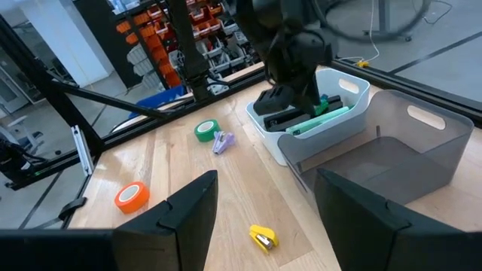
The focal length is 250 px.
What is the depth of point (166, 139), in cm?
66.8
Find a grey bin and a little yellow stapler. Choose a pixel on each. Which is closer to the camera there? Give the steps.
Grey bin: pixel (401, 154), depth ≈ 35.8 cm
Little yellow stapler: pixel (261, 233), depth ≈ 31.5 cm
Compare the depths: 31.5 < 35.8
Closer: little yellow stapler
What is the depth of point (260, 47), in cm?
34.4
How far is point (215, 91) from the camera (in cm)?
77.4
